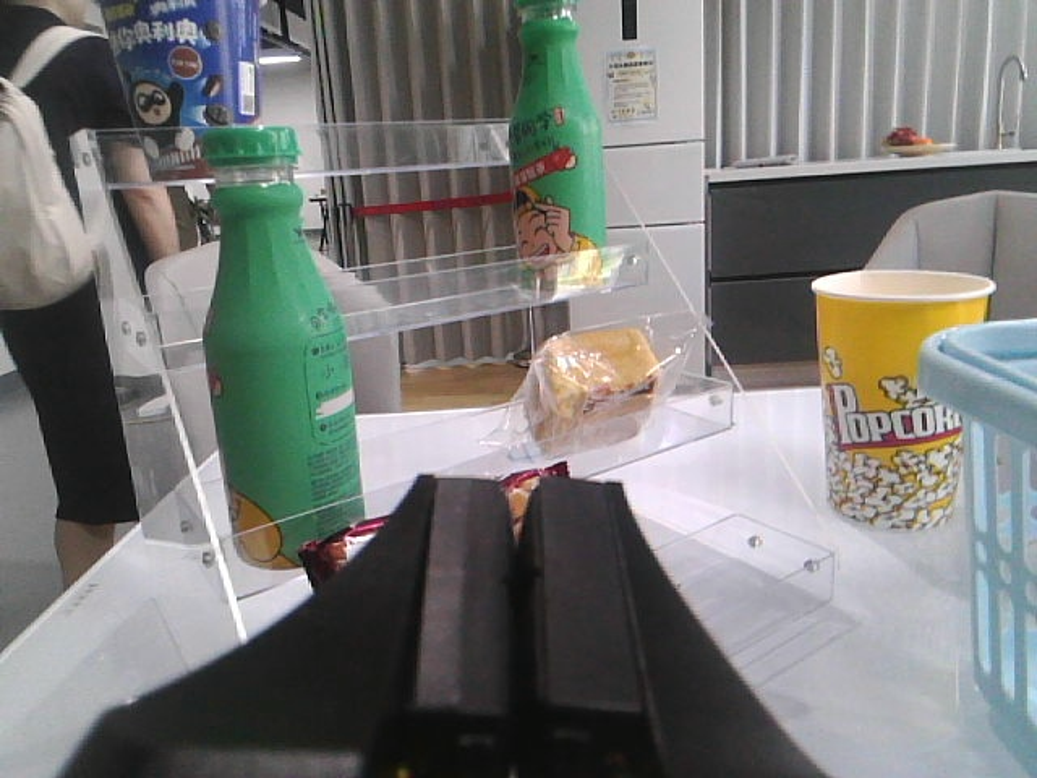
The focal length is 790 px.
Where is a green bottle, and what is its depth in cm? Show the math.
Position in the image: (276, 331)
Opposite edges: (206, 353), (346, 336)
Span in the image = sqrt((346 - 206)^2 + (353 - 336)^2) = 141 px
Physical span: about 6.3 cm
Distance from the camera = focal length * physical span / span in the image = 790 * 6.3 / 141 = 35.3 cm
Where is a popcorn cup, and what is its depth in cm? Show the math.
Position in the image: (891, 438)
Opposite edges: (903, 271), (903, 529)
Span in the image = 529 - 271 = 258 px
Physical span: about 19.2 cm
Distance from the camera = focal length * physical span / span in the image = 790 * 19.2 / 258 = 58.8 cm
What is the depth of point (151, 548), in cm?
63.6
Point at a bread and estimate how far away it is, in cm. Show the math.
Position in the image: (592, 380)
Opposite edges: (524, 397), (654, 383)
Span in the image = sqrt((654 - 524)^2 + (397 - 383)^2) = 131 px
Physical span: about 7.9 cm
Distance from the camera = focal length * physical span / span in the image = 790 * 7.9 / 131 = 47.6 cm
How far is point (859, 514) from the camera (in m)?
0.590
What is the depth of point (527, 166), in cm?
53.9
